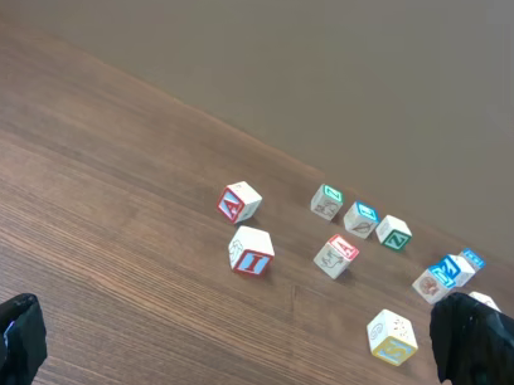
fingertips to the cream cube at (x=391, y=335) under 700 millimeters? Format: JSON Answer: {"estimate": true}
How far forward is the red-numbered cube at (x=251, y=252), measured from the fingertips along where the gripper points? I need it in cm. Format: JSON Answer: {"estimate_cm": 21.7}
